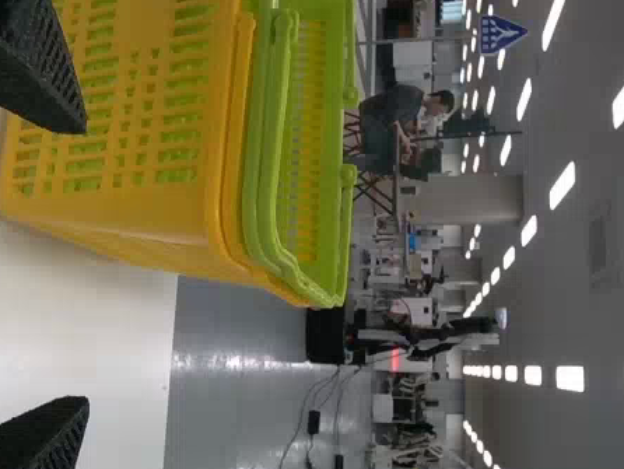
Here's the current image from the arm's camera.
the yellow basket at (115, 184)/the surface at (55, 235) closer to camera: The yellow basket at (115, 184).
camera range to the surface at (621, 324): 4.78 m.
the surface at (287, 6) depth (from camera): 0.60 m.
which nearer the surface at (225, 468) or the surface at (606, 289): The surface at (225, 468).
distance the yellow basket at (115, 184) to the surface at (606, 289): 5.58 m.
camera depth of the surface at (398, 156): 4.75 m.
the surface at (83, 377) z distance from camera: 0.48 m.
